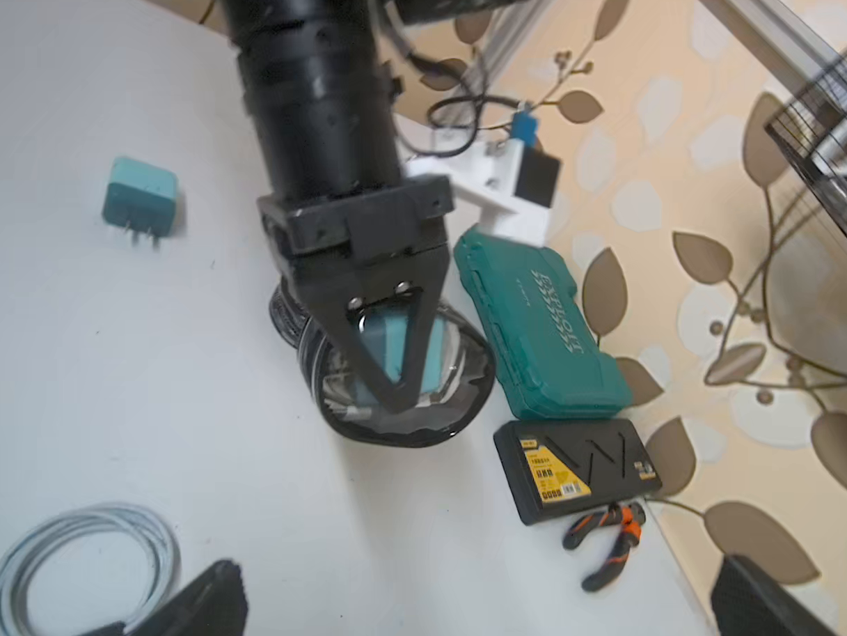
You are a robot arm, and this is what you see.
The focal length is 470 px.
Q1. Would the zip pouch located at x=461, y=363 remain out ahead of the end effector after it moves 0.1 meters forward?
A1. Yes

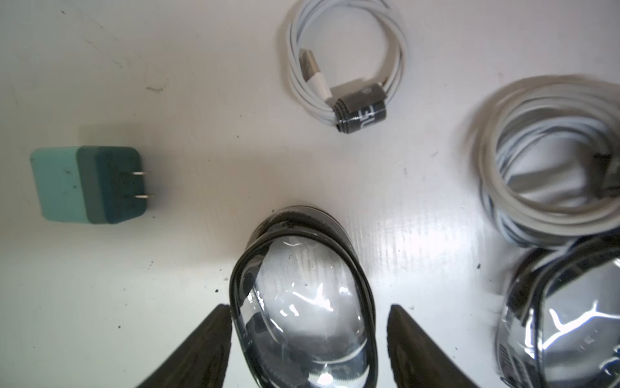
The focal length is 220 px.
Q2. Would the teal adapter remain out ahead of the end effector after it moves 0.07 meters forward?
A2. No

